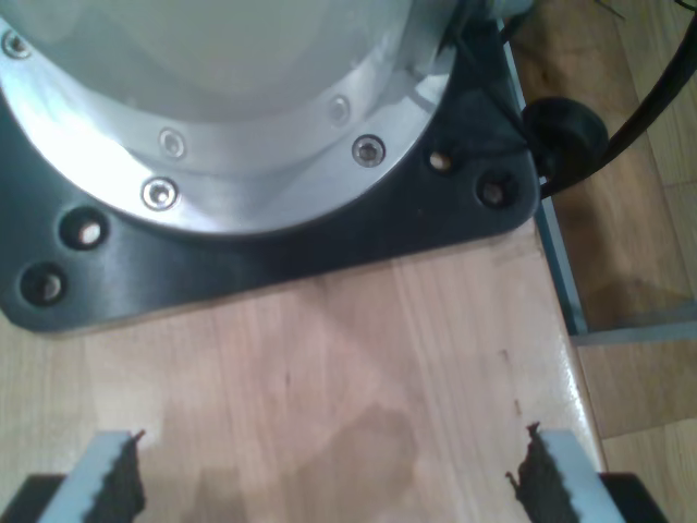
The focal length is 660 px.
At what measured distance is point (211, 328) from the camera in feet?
0.591

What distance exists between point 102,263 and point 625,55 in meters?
1.005

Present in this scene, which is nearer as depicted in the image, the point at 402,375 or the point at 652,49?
the point at 402,375

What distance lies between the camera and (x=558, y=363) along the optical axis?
0.185 meters

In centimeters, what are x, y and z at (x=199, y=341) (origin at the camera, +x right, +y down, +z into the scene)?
(-4.0, 2.0, 17.9)

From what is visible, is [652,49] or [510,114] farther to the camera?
[652,49]

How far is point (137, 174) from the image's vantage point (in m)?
0.149

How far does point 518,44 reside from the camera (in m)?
0.987

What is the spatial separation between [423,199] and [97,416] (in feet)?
0.335

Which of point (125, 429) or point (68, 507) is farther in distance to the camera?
point (125, 429)

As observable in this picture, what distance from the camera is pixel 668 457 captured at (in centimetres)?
95.3

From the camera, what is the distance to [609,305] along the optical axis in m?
0.919

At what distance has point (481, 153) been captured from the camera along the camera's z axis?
0.186 m

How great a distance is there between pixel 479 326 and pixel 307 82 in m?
0.104

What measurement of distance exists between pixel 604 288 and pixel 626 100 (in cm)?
29.1

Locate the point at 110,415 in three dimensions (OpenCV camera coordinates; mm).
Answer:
(-63, 39, 175)

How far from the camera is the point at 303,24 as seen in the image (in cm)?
8.5
